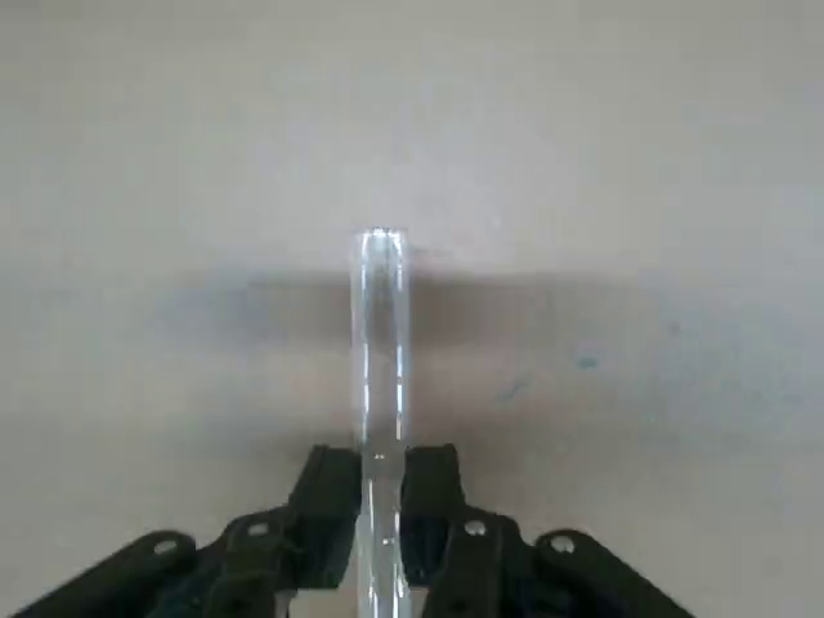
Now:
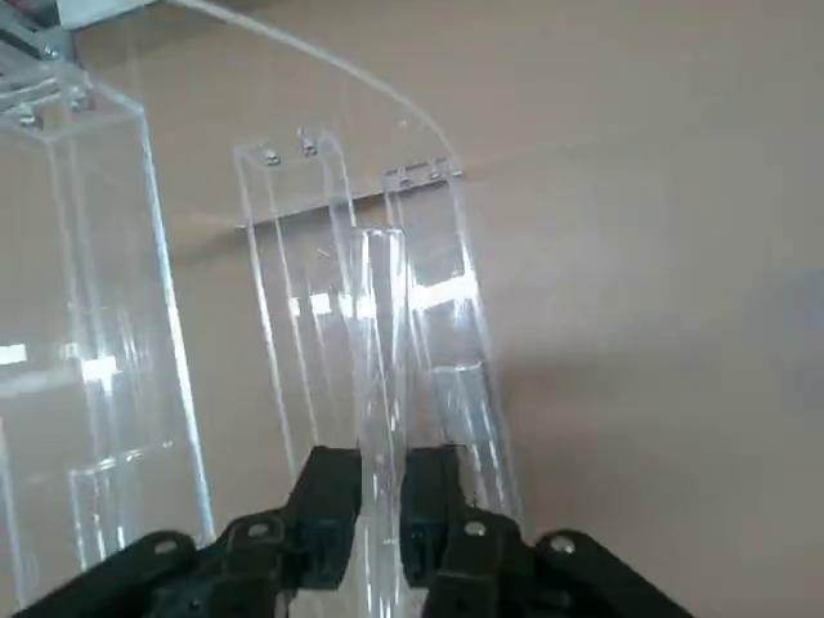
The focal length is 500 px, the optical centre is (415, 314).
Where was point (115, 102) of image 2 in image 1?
out of view
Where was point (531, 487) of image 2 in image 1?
out of view
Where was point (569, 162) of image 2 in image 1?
out of view
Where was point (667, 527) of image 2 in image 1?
out of view
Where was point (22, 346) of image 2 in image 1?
out of view
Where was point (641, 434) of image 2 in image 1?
out of view
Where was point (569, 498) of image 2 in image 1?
out of view
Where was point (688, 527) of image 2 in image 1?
[0, 570]
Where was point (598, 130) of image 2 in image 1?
out of view
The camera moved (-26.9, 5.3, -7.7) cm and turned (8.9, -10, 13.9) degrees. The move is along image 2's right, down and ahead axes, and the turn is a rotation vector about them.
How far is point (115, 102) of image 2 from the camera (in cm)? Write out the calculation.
In image 1: out of view, so can't triangulate
Estimated depth: about 36.8 cm
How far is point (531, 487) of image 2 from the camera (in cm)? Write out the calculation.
In image 1: out of view, so can't triangulate
Estimated depth: about 31.1 cm
